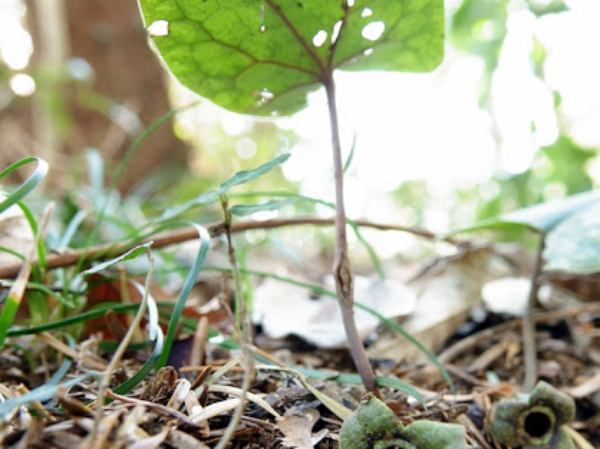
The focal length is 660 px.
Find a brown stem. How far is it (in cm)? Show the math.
Location: (343, 250)
Opposite edges: (326, 75), (369, 390)
Span in the image = sqrt((369 - 326)^2 + (390 - 75)^2) = 318 px
Actual span ≈ 7.5 cm
Depth = focal length * actual span / span in the image = 660 * 7.5 / 318 = 15.6 cm
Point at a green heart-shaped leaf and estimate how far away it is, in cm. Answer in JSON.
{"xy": [599, 234], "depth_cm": 19.2}
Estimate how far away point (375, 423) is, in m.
0.14
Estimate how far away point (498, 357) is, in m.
0.22
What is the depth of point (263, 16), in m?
0.16
